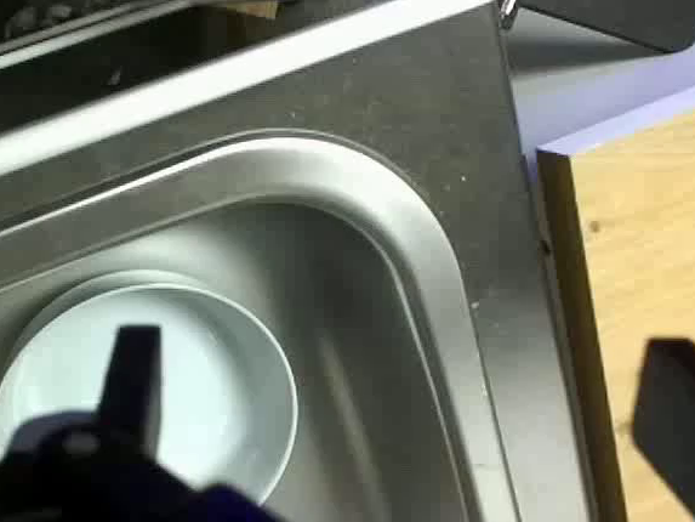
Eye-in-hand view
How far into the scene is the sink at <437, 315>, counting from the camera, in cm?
47.1 cm
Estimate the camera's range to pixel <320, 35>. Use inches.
15.7 in
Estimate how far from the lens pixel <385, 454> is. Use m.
0.607 m
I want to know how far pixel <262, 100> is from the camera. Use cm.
40.3 cm
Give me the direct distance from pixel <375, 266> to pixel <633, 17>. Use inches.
9.9 in
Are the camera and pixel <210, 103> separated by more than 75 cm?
no
